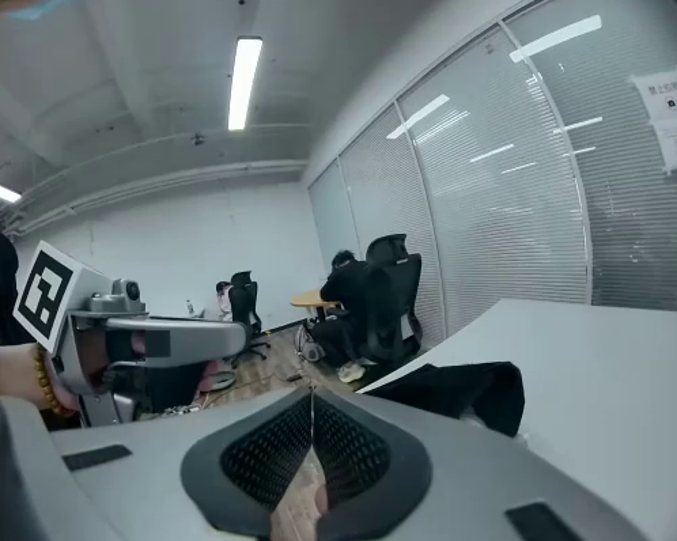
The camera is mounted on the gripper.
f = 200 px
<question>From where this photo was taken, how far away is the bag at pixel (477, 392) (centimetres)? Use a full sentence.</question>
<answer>The camera is separated from the bag at pixel (477, 392) by 25 centimeters.</answer>
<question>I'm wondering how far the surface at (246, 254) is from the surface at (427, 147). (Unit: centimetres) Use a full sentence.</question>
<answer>distance from the surface at (427, 147) to the surface at (246, 254) is roughly 290 centimeters</answer>
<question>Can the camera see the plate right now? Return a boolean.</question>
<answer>false</answer>
